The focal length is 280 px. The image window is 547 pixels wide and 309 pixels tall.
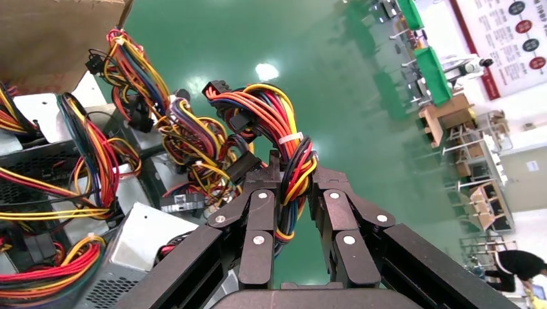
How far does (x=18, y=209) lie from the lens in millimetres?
248

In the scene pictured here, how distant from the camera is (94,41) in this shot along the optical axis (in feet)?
1.23

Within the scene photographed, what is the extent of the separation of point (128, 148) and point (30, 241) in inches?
4.96

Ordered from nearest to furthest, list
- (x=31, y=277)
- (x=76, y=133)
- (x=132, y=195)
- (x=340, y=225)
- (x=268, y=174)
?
(x=340, y=225), (x=268, y=174), (x=31, y=277), (x=76, y=133), (x=132, y=195)

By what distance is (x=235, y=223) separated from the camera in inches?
4.01

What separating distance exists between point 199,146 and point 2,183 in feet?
0.58

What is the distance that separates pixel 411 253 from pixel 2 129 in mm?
328

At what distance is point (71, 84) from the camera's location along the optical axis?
0.42 m

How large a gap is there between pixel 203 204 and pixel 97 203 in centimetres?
11.5

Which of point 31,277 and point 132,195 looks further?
point 132,195

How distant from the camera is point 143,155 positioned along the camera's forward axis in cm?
34.6

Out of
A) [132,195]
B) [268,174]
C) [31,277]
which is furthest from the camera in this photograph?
[132,195]

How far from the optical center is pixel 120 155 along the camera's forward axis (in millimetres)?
319

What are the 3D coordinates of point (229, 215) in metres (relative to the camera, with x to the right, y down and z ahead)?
(-0.017, 0.021, 0.103)

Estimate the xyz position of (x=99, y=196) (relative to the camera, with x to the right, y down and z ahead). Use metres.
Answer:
(-0.172, 0.037, 0.272)

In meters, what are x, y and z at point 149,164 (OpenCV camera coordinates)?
(-0.157, 0.009, 0.349)

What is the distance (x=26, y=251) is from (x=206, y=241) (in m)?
0.25

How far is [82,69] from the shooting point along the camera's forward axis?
0.41 meters

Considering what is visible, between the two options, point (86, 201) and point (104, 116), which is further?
point (104, 116)

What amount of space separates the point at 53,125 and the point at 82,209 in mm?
96

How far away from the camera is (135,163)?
0.34 meters

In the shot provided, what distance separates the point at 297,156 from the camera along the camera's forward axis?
13.5cm
